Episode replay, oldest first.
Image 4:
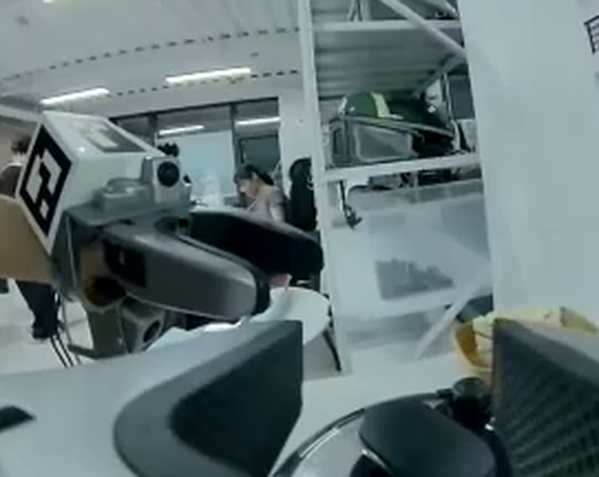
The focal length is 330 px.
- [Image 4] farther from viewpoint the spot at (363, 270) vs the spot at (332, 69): The spot at (332, 69)
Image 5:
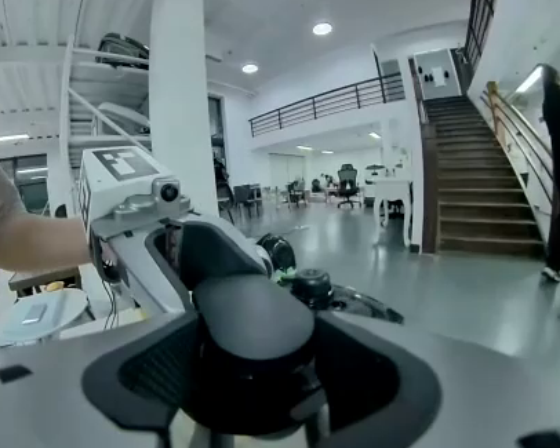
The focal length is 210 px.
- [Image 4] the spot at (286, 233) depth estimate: 23.0 centimetres
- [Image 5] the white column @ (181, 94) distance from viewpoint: 85.4 centimetres
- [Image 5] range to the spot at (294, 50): 546.5 centimetres
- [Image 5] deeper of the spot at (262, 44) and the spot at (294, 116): The spot at (294, 116)
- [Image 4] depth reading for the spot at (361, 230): 101.4 centimetres
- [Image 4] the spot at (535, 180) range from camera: 61.2 centimetres
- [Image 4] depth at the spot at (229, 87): 533.9 centimetres
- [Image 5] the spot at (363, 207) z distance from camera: 515.2 centimetres
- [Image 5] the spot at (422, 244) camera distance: 197.6 centimetres
